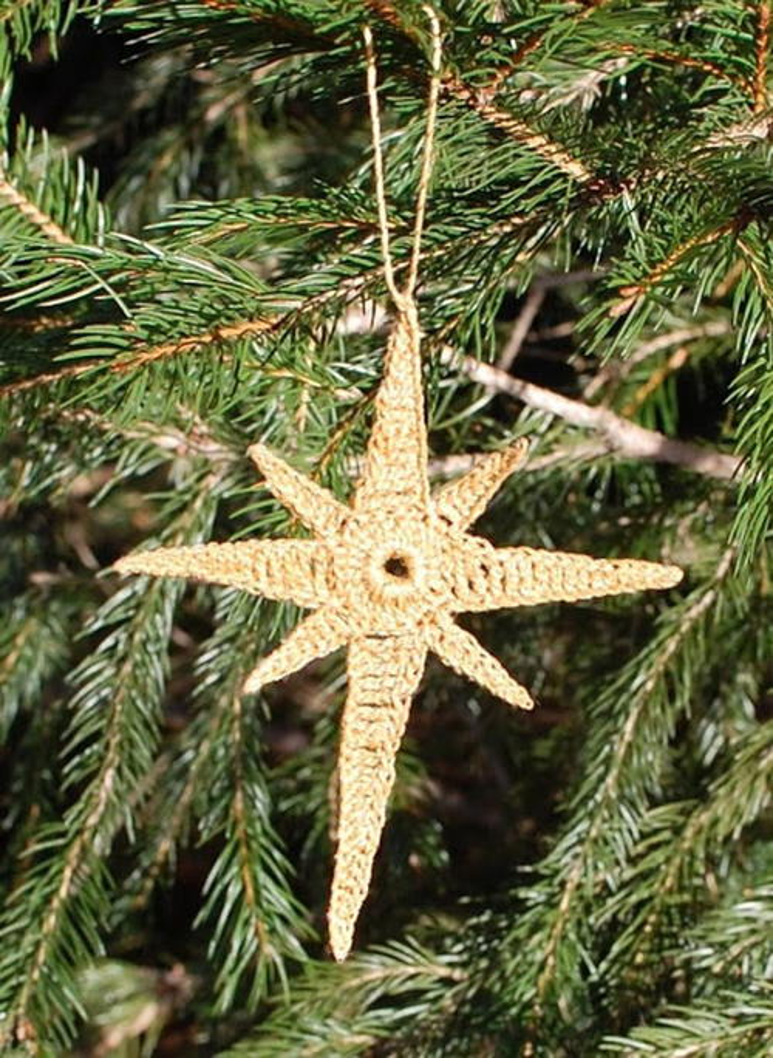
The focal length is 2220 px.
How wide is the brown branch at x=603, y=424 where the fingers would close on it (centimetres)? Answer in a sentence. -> The brown branch at x=603, y=424 is roughly 0.6cm across.
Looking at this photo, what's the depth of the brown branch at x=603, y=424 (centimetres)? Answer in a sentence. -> From where the picture was taken, the brown branch at x=603, y=424 is about 55.5cm away.
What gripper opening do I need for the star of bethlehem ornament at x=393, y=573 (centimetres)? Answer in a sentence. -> The star of bethlehem ornament at x=393, y=573 measures 10.3cm across.
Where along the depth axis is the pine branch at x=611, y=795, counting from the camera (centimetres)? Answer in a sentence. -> From the lens, the pine branch at x=611, y=795 is about 54.9cm away.
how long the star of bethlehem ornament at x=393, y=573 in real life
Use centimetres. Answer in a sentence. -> Tip to tip, the star of bethlehem ornament at x=393, y=573 measures about 18.1cm.
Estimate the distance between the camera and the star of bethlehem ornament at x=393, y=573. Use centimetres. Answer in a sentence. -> The z-distance from the camera to the star of bethlehem ornament at x=393, y=573 is 43.0cm.
